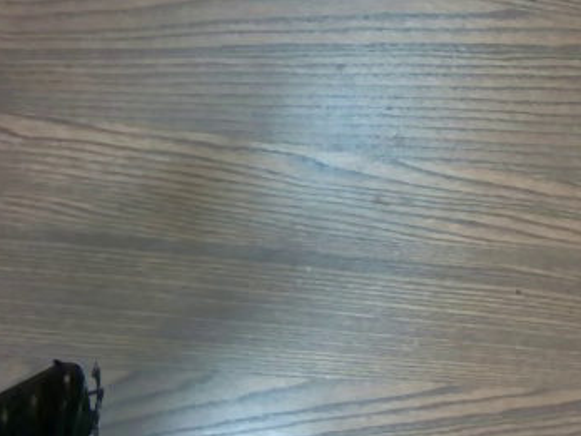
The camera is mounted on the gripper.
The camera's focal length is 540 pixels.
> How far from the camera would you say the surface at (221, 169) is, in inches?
14.8
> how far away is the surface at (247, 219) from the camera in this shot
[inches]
15.0
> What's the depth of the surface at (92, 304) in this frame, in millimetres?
381
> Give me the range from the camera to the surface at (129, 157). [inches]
14.7
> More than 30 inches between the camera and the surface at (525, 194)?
No
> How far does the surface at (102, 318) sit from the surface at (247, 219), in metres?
0.116
